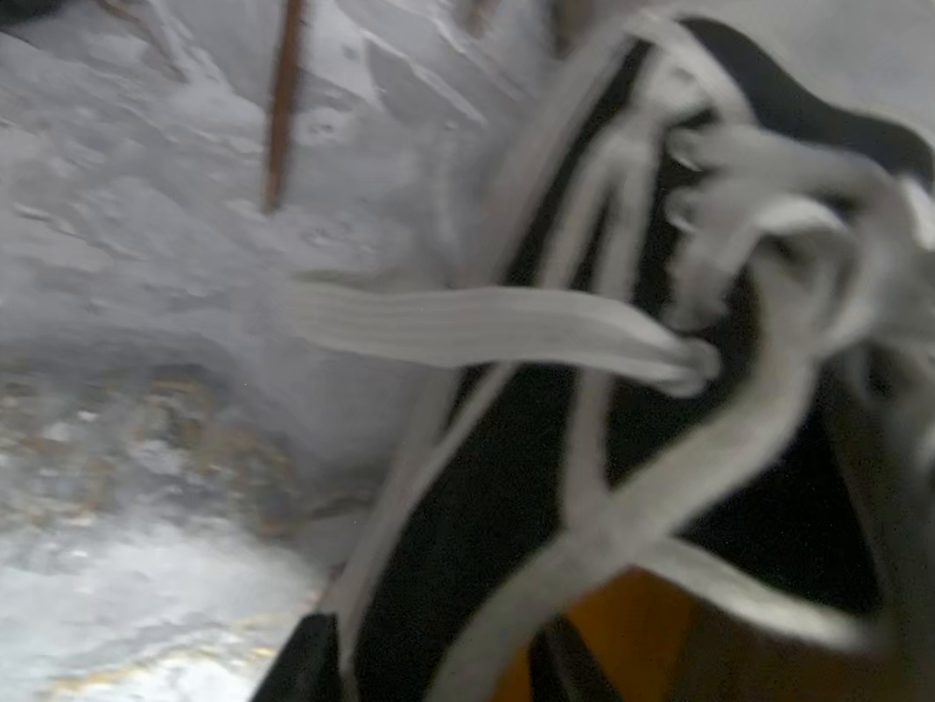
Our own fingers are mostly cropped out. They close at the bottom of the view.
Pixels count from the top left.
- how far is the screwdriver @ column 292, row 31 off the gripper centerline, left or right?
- left 1.5 inches
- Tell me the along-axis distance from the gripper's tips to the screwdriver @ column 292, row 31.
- 4.1 inches
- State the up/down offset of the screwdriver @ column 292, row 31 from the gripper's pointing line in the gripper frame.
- up 3.2 inches
